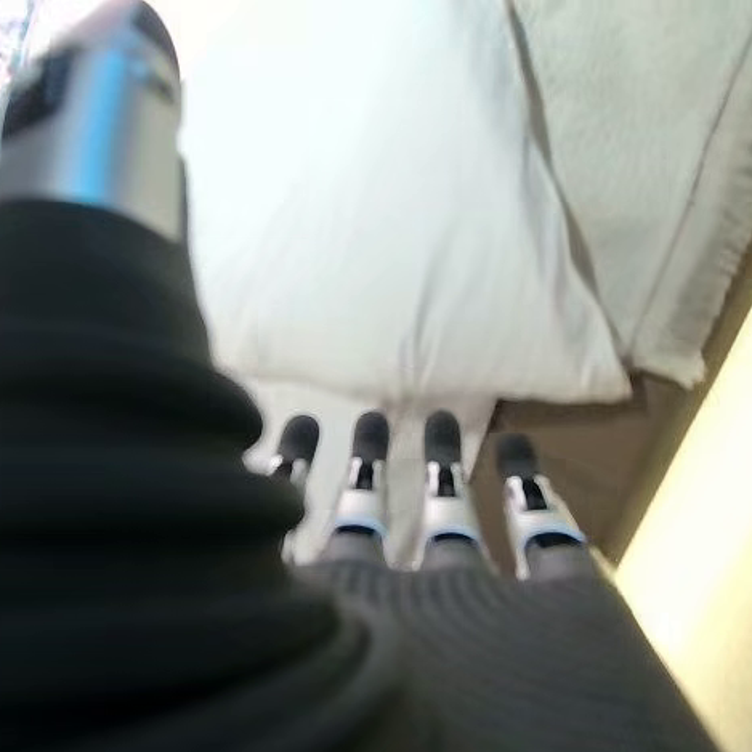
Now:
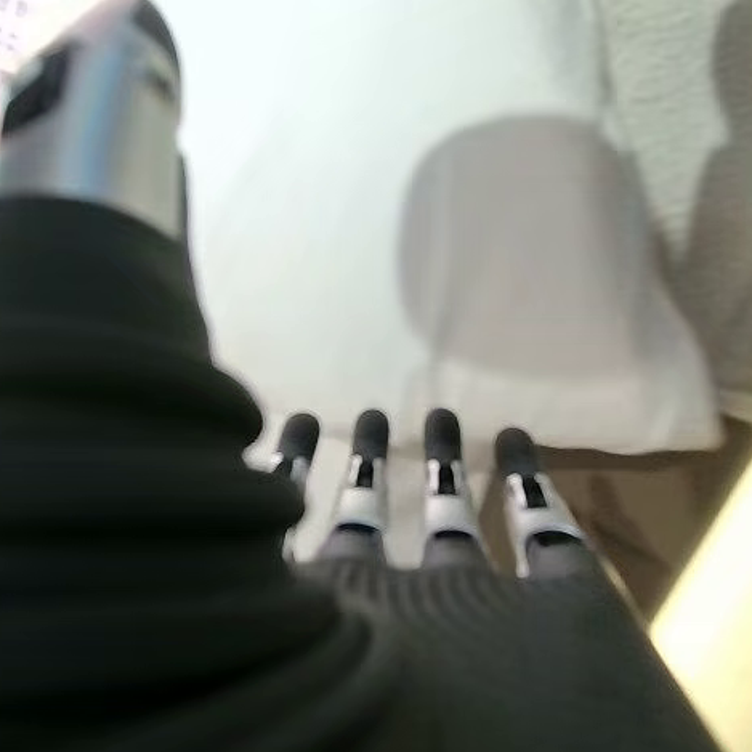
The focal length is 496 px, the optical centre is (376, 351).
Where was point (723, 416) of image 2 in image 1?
[648, 374]
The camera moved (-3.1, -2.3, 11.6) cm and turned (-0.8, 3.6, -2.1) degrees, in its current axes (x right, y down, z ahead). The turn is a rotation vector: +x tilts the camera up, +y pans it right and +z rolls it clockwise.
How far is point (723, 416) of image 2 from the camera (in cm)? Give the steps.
Same point in image 1: (648, 374)
Lens distortion: too large to triangulate
Estimated depth ≈ 37.1 cm
